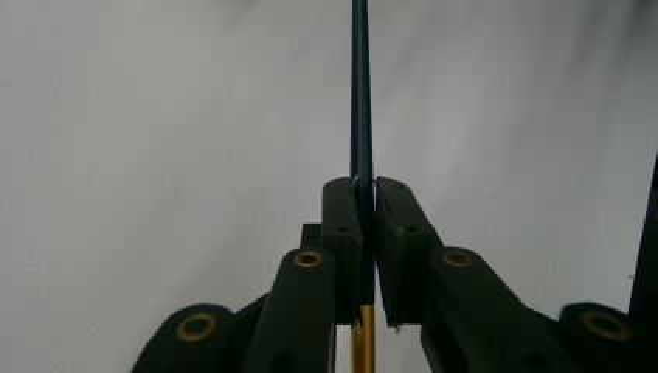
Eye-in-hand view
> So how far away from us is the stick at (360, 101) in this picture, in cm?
9.5 centimeters
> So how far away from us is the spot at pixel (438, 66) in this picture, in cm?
21.8 centimeters
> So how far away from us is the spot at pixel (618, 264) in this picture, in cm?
16.6 centimeters
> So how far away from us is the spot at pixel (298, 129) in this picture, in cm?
20.9 centimeters
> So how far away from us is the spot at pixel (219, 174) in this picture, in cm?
20.2 centimeters
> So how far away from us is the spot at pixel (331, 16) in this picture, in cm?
24.2 centimeters
